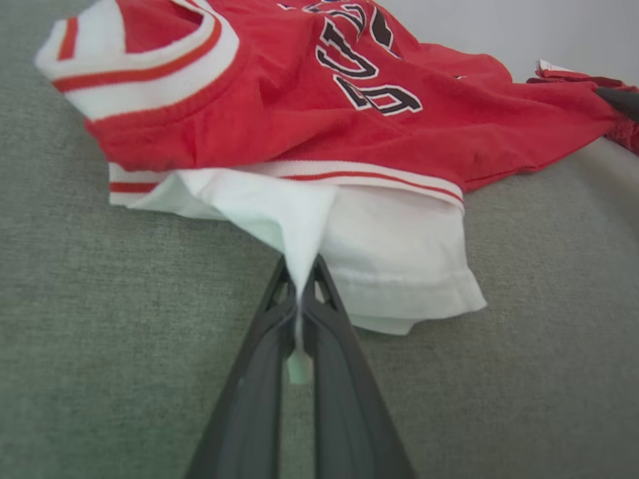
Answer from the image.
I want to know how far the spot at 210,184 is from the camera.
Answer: 10 centimeters from the camera.
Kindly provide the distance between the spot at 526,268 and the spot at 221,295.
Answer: Just about 15 centimeters.
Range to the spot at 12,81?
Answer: Its depth is about 12 centimeters.
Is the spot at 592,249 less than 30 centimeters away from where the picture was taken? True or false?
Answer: true
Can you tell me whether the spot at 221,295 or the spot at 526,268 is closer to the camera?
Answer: Going with the spot at 221,295.
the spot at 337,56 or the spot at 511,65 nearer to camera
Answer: The closer one is the spot at 337,56.
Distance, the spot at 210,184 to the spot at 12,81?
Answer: That's roughly 11 centimeters.
